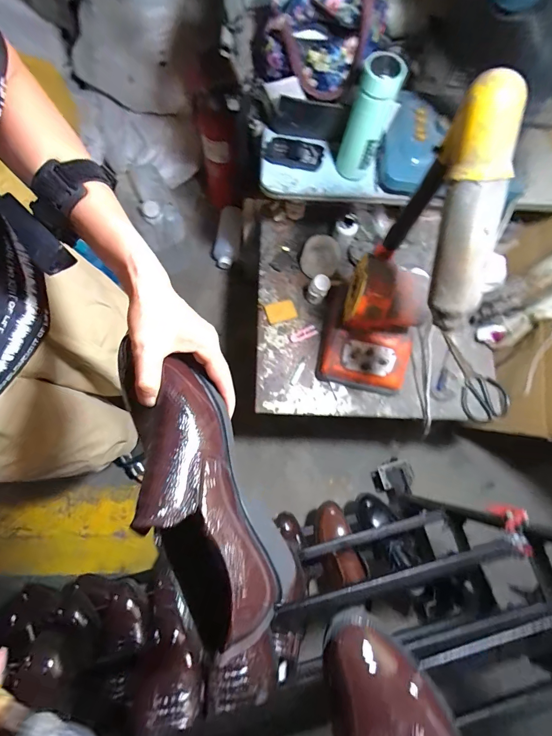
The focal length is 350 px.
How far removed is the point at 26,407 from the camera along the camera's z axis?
1.573 ft

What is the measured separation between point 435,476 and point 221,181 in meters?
1.221

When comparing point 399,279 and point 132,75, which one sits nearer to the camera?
point 399,279

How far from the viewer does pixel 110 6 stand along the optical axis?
0.994 metres

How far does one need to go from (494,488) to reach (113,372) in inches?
48.38

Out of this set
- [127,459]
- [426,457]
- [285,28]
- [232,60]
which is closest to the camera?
[285,28]

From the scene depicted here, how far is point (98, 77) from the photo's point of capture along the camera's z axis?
111.4 centimetres

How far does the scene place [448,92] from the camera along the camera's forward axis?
2.569ft

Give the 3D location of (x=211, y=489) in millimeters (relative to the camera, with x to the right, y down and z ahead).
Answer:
(-50, 94, 266)

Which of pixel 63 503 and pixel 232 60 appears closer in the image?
pixel 232 60

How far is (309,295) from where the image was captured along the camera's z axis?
0.840 meters

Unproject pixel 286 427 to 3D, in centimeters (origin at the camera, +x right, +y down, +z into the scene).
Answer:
(3.4, 20.5, 118.2)

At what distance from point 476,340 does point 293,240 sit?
51.4cm

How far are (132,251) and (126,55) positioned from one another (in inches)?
47.51

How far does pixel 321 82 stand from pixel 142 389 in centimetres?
65.6

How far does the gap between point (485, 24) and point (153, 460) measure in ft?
2.705

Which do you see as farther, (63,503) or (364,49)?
(63,503)

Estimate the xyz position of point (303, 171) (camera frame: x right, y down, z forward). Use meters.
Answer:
(0.055, -0.403, 0.717)

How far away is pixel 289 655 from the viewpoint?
610 mm

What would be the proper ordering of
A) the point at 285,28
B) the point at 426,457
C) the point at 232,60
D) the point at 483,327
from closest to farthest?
the point at 285,28, the point at 232,60, the point at 483,327, the point at 426,457

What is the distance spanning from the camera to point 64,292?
1.526 feet

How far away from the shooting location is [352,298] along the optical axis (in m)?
0.692

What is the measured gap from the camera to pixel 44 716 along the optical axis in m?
0.204
